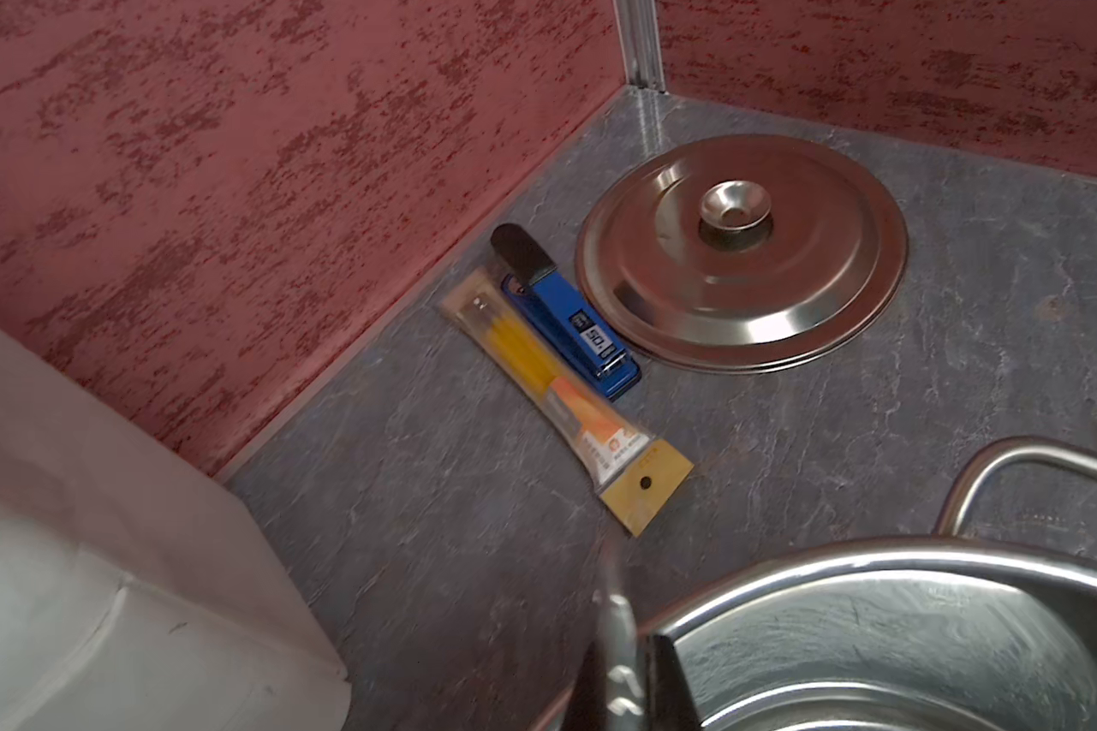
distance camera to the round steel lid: 44.9cm
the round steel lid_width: 25.9cm
